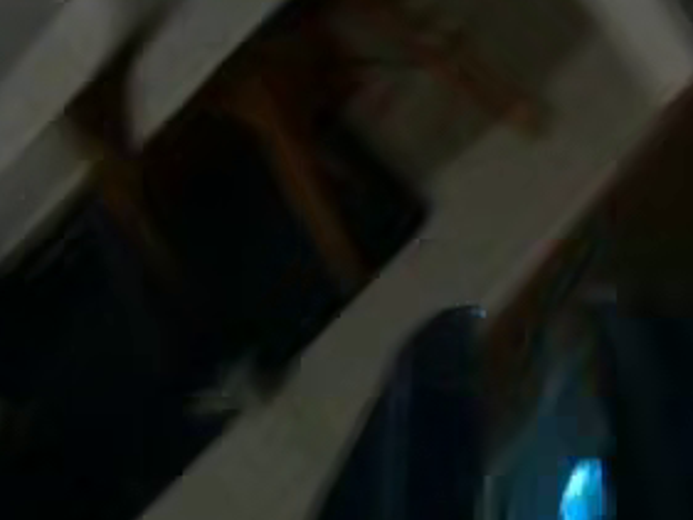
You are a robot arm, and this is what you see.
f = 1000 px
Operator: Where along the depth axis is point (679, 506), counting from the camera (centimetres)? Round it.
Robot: 7 cm
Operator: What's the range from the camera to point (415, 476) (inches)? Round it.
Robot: 3 in
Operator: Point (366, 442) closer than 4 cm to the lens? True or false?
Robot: false
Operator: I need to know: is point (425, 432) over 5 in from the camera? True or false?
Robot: false
